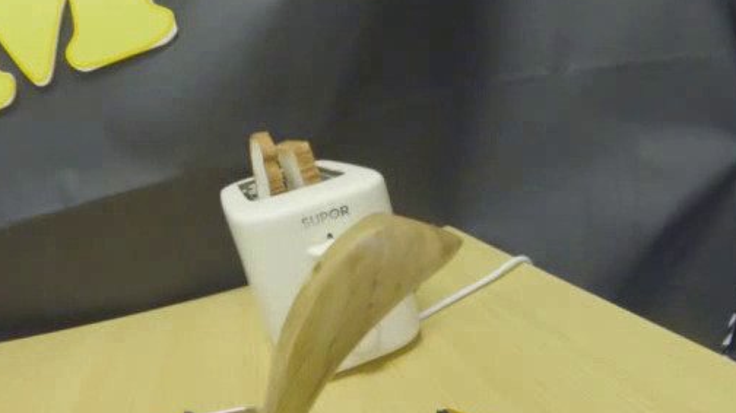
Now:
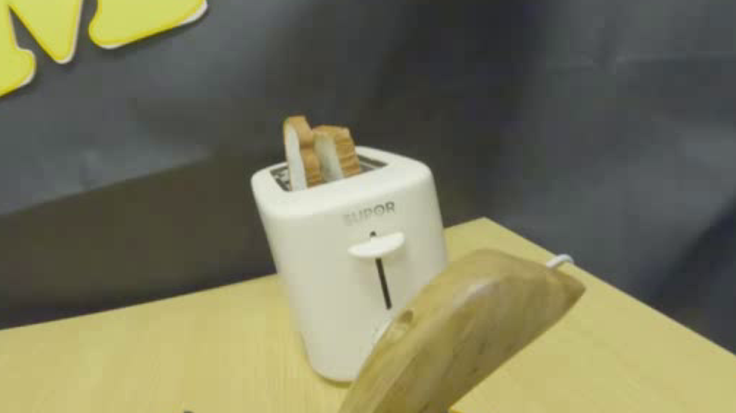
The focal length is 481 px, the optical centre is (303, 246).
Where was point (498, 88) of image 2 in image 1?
[455, 100]
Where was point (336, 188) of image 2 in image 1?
[296, 195]
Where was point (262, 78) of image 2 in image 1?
[230, 97]
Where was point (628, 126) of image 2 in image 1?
[583, 131]
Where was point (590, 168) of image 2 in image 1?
[548, 173]
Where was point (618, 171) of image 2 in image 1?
[575, 175]
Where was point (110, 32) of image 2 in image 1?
[86, 56]
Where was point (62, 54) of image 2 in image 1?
[40, 77]
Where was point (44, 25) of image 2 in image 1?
[23, 49]
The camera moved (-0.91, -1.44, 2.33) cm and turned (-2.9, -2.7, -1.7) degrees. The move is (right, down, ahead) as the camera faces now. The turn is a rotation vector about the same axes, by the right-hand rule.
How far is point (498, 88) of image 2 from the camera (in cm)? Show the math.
In image 1: (455, 100)
Lens distortion: too large to triangulate
Depth by eye ≈ 48.1 cm
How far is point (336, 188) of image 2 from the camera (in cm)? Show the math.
In image 1: (296, 195)
Lens distortion: too large to triangulate
Depth by eye ≈ 31.4 cm
